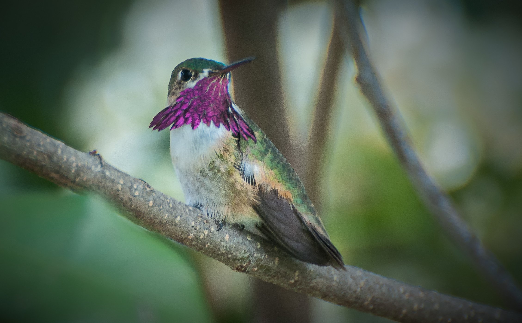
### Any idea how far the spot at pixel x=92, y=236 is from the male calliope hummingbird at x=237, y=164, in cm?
4.0

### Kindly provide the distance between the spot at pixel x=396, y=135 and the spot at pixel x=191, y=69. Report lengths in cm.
6.5

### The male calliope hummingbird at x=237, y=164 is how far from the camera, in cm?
16.2

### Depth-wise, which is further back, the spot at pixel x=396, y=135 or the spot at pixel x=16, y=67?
spot at pixel x=396, y=135

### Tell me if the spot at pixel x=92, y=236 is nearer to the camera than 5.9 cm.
no

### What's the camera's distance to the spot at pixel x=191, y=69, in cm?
15.3

